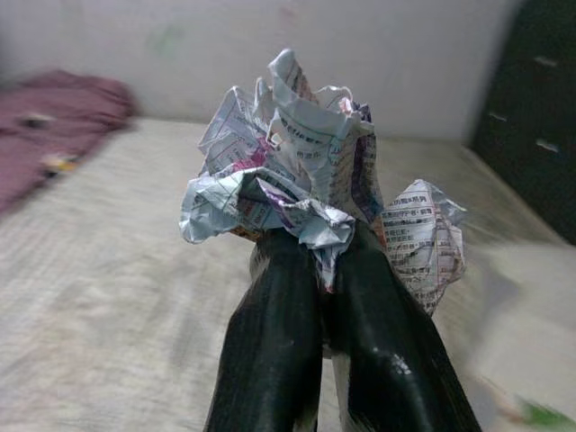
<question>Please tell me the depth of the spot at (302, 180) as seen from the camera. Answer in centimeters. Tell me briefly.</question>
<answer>Estimated at 8 cm.</answer>
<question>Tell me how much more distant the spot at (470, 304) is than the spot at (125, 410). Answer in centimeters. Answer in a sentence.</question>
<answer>It's 20 cm farther away.</answer>
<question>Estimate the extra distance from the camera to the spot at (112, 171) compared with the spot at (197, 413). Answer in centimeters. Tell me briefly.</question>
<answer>Close to 52 cm.</answer>
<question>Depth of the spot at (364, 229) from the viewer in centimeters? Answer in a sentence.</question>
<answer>The camera is 8 cm from the spot at (364, 229).</answer>
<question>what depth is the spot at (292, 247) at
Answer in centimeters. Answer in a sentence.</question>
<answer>I'd estimate 7 cm.</answer>
